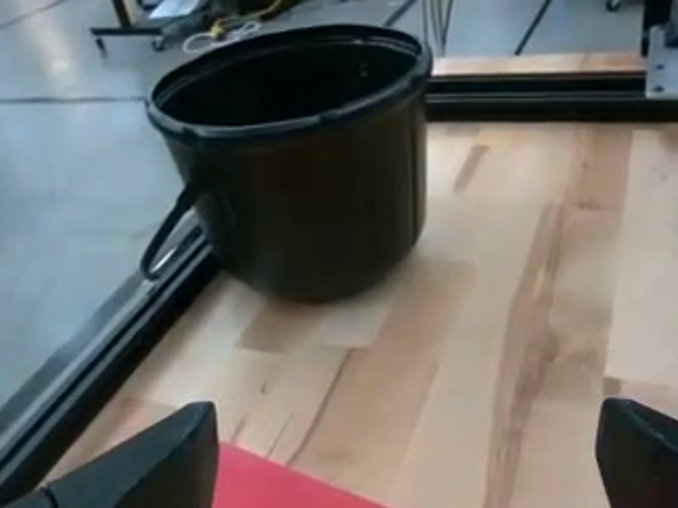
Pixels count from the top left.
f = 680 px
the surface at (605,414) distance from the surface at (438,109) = 58.0 cm
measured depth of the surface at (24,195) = 276.7 cm
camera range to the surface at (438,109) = 65.8 cm
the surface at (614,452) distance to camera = 9.9 cm
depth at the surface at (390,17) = 368.1 cm
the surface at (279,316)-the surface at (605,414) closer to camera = the surface at (605,414)
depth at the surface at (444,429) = 33.8 cm
